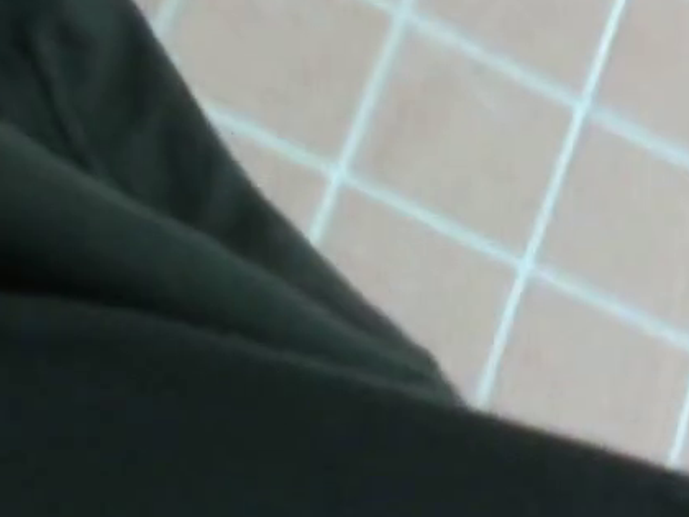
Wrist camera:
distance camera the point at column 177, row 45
12.1 in
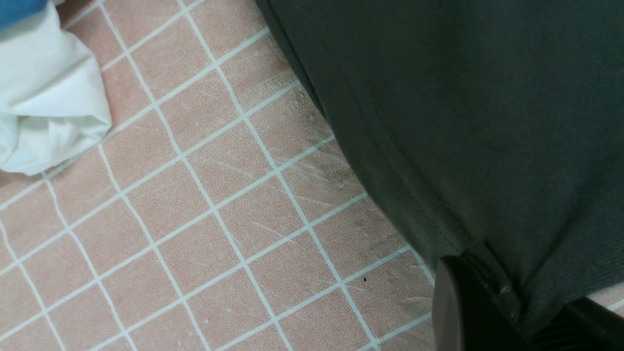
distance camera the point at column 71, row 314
11.8 in
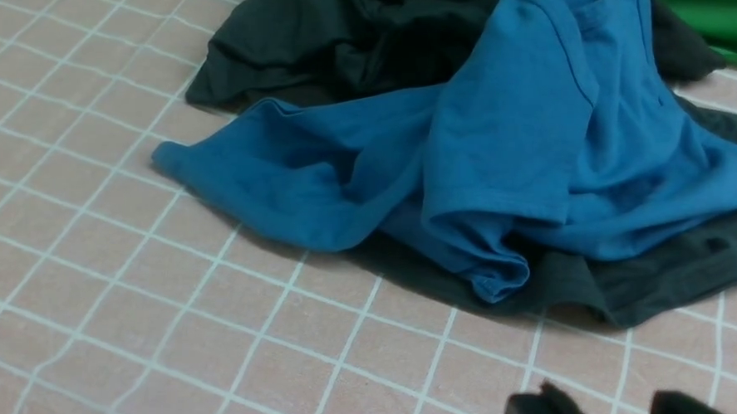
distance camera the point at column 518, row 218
16.9 in
